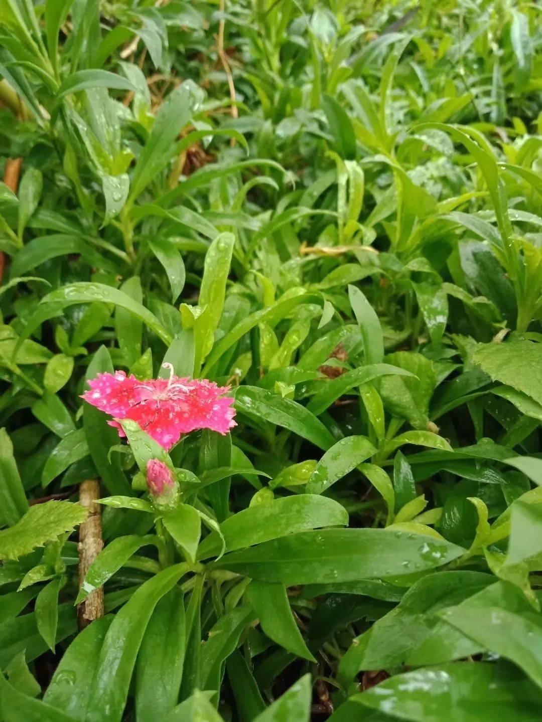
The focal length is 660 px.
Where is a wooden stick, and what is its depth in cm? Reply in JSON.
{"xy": [89, 551], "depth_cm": 17.9}
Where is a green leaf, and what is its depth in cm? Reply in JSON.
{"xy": [339, 555], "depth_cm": 15.4}
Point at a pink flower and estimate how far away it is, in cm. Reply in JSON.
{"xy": [162, 404], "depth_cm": 16.7}
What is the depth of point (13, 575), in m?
0.176
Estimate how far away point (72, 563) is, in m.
0.183
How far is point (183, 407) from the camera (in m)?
0.166
